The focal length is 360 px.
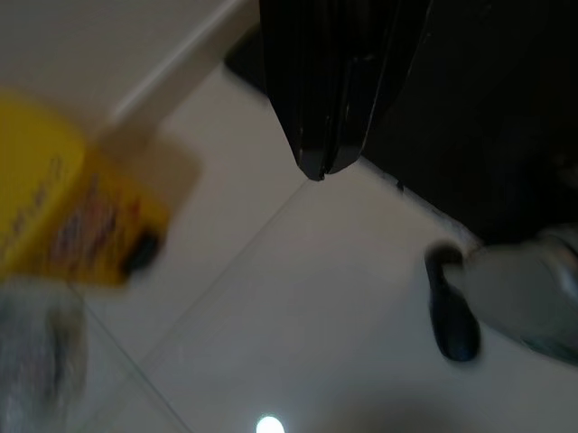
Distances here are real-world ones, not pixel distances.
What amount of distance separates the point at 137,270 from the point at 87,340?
15.3 cm

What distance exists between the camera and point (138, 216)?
602 mm

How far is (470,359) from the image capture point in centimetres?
54.5

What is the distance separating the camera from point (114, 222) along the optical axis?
55.2cm

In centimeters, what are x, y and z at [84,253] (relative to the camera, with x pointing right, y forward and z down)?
(-30.4, 52.8, 4.6)

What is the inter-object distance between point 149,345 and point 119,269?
0.474ft

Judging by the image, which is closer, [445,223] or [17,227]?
[17,227]

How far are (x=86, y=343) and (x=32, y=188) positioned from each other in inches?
13.04

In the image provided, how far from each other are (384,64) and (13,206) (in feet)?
1.68

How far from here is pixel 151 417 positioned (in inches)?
23.37

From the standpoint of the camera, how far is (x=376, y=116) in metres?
0.08

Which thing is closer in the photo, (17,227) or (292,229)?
(17,227)

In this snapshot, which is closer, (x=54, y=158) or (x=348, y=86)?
(x=348, y=86)

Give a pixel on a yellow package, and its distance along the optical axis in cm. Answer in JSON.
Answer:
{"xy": [63, 208], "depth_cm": 45.3}

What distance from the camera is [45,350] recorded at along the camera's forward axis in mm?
612

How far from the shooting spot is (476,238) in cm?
59.3

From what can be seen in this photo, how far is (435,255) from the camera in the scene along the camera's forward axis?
590mm

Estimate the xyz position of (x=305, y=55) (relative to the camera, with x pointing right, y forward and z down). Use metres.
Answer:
(0.003, 0.064, -0.030)
